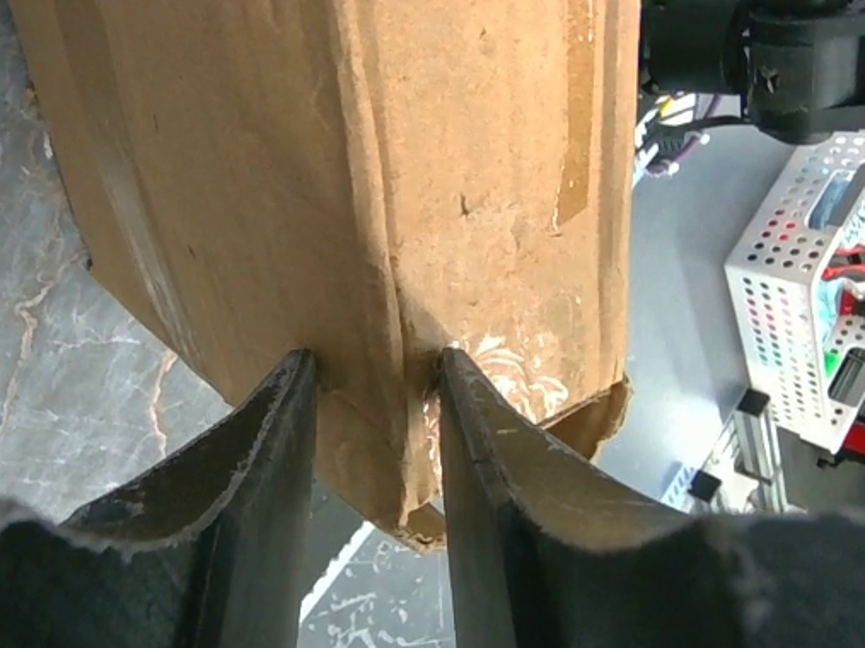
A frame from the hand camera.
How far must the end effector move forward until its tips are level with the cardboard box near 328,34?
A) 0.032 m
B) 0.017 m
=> B
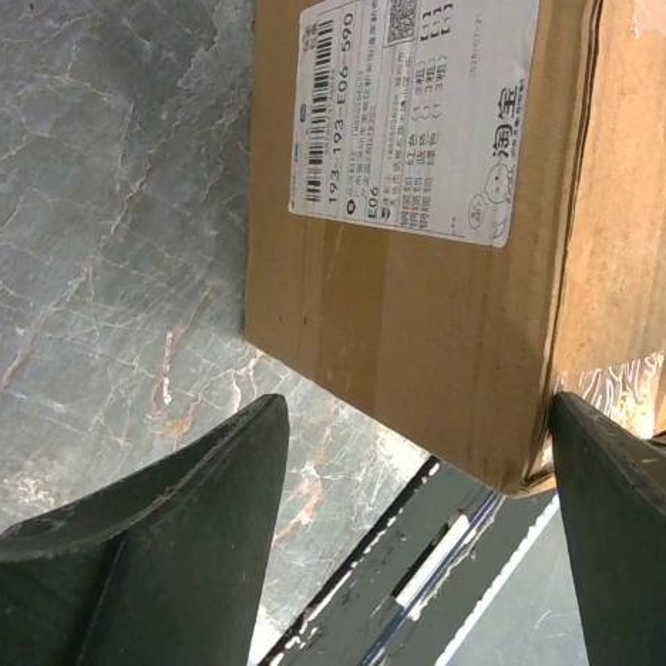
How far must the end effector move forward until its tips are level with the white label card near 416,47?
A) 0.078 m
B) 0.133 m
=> A
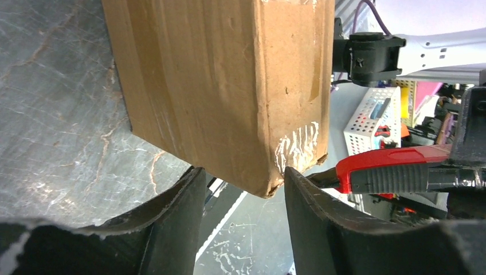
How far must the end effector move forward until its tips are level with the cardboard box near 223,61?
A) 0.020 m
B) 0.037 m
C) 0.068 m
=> B
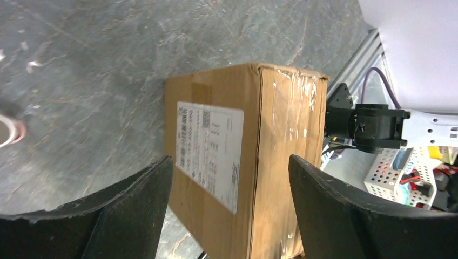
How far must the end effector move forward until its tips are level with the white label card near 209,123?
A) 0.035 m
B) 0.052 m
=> B
